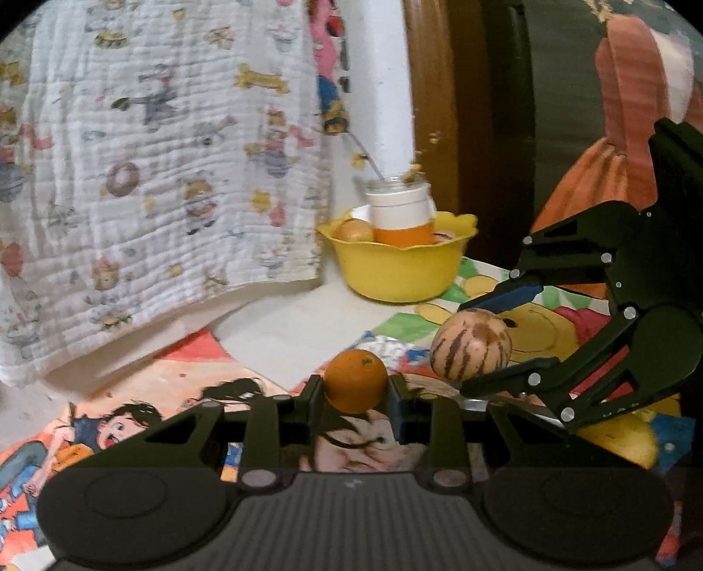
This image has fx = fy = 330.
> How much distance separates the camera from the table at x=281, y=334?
15.6 inches
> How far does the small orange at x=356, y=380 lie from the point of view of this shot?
6.2 inches
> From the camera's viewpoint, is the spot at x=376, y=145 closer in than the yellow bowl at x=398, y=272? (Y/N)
N
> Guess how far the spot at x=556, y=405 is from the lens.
5.2 inches
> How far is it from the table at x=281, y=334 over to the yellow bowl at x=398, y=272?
6.4 inches
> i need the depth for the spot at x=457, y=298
17.6 inches
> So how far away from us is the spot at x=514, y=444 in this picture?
2.8 inches
